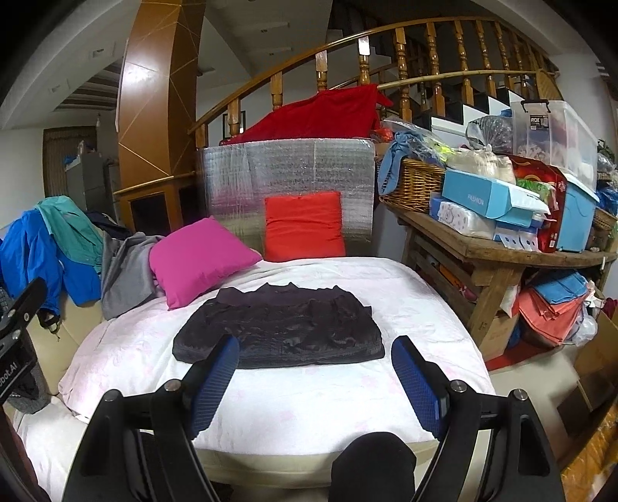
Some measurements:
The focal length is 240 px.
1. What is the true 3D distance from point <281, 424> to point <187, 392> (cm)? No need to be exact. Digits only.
42
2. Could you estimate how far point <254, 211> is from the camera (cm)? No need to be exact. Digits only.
131
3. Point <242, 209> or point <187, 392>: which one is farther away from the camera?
point <242, 209>
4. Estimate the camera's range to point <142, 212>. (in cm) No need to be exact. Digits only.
107
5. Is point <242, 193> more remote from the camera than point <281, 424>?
Yep.
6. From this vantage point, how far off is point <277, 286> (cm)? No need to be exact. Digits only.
82
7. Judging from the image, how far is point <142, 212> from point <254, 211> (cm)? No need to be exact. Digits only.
68
